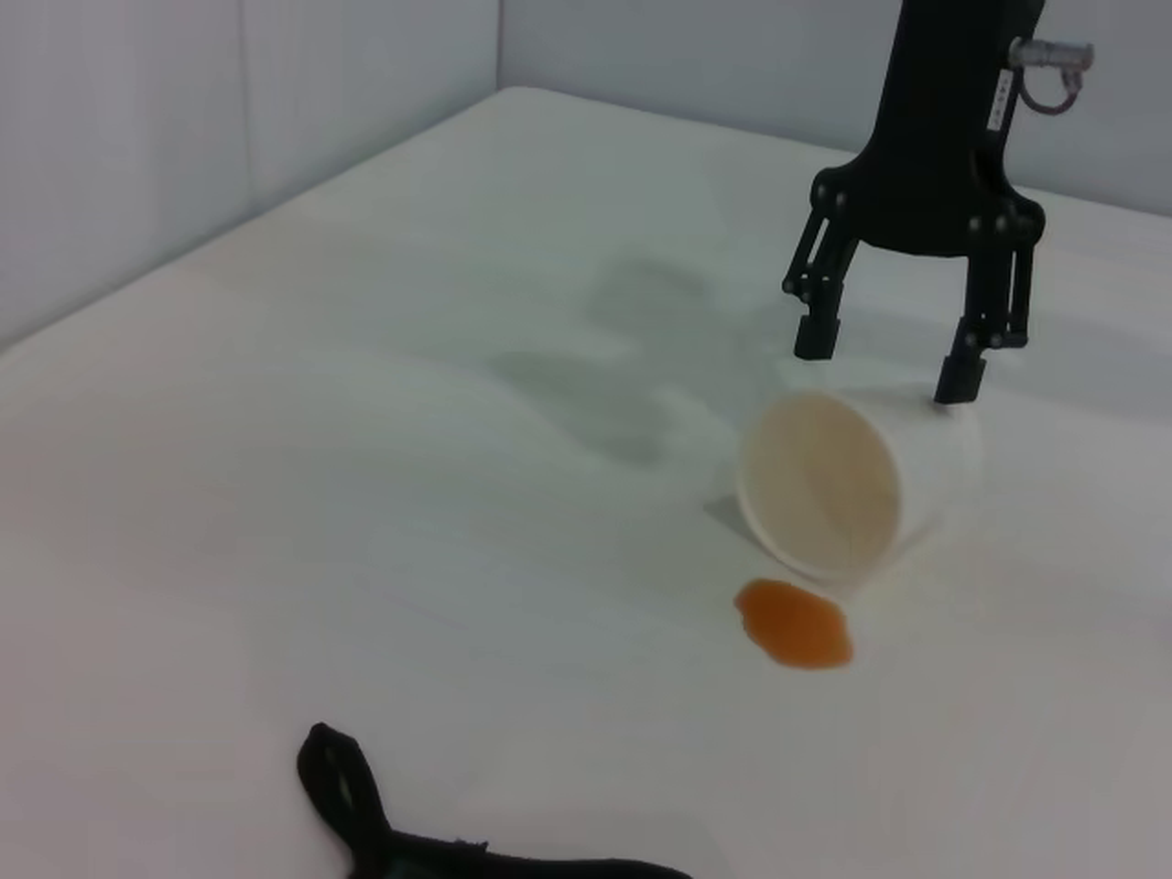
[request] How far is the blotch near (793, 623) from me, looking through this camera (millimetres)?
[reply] 395 mm
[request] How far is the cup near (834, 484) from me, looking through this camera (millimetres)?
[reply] 423 mm
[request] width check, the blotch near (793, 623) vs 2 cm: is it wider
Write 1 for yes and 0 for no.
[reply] 1
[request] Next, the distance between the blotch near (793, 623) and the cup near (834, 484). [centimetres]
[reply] 6 cm
